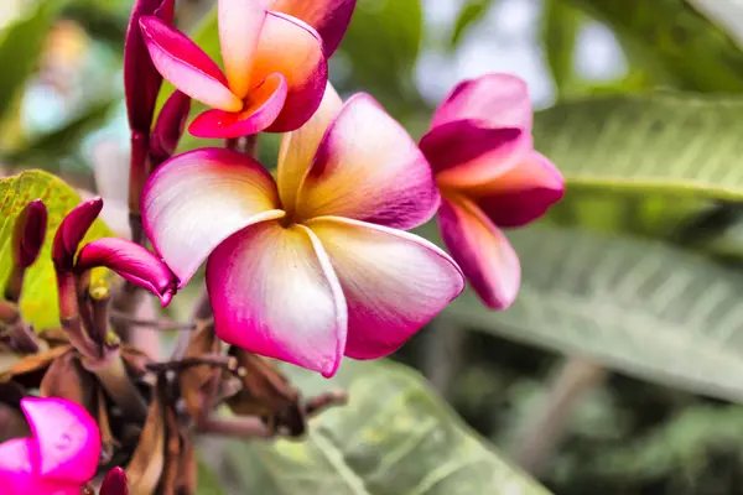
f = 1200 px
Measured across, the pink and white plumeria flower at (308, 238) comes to 7 centimeters.
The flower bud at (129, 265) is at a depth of 25 centimeters.
